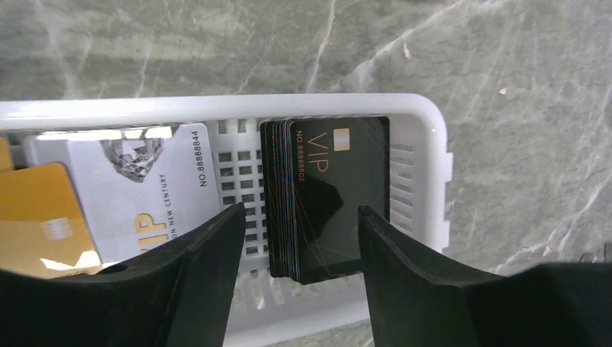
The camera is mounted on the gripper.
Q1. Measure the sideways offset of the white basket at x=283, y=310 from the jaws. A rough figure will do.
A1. 1 centimetre to the left

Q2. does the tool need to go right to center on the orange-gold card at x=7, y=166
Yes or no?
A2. no

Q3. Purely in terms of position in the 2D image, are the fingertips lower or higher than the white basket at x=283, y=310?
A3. higher

